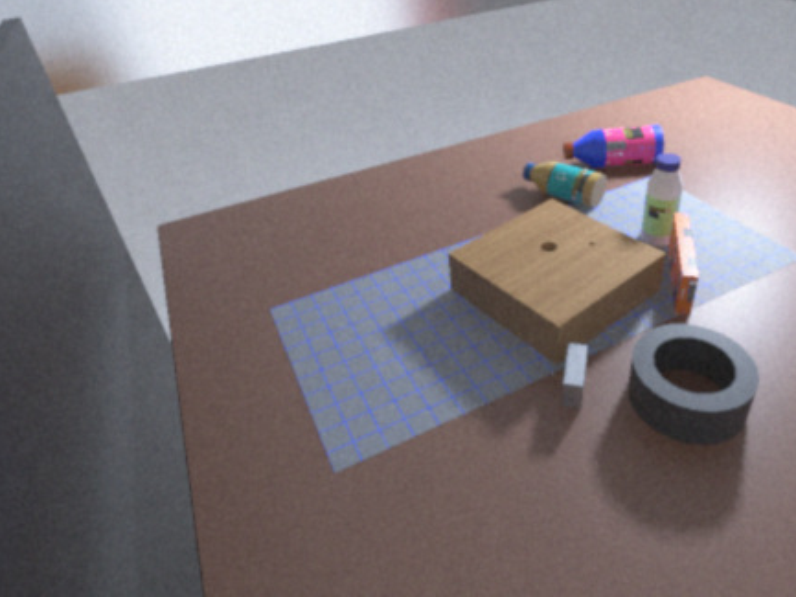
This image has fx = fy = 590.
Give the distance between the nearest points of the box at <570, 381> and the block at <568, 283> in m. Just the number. 0.008
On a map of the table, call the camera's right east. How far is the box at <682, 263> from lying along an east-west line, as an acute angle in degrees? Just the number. 72
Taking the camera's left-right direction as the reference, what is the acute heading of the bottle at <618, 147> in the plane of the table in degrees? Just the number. 2
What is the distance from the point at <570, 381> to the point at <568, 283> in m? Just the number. 0.128
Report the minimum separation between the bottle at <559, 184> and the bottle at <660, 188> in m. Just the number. 0.085
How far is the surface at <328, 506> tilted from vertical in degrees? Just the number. 90
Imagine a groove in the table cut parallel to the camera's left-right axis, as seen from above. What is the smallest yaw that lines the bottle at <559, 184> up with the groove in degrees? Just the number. 42
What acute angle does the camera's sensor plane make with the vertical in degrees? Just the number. 39
